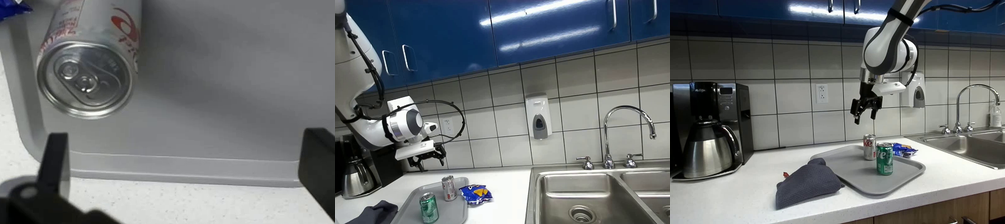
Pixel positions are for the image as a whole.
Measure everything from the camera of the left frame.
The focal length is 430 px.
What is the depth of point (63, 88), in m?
0.240
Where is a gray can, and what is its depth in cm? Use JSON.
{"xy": [101, 21], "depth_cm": 23.0}
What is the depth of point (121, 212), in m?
0.482
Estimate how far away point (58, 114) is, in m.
0.392
